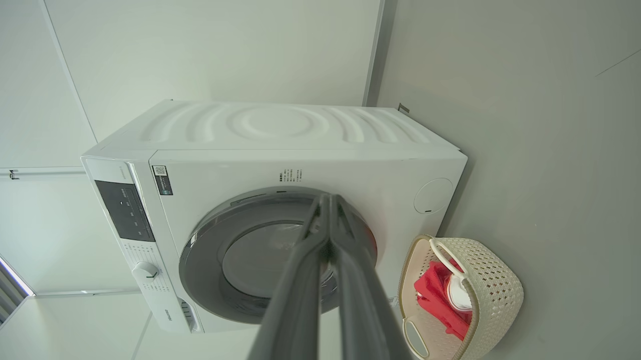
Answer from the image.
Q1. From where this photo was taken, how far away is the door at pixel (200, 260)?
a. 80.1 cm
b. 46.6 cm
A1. b.

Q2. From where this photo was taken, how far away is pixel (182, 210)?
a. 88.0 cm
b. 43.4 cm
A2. b.

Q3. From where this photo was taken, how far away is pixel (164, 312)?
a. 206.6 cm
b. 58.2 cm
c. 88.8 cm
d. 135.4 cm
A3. b.

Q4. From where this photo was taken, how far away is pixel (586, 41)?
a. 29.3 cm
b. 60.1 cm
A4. a.

